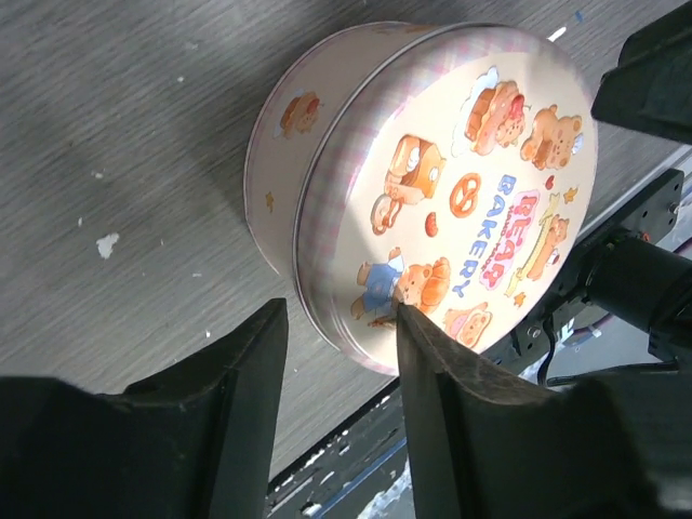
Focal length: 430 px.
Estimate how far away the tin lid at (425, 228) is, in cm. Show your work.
Physical size: about 12.2 cm
Edges: (344, 351), (549, 43)
Size in the image = sqrt((549 - 344)^2 + (351 - 43)^2) = 370 px
Depth = focal length * physical size / size in the image = 430 * 12.2 / 370 = 14.2 cm
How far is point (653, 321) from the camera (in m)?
0.301
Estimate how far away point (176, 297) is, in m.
0.185
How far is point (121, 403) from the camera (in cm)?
4.2
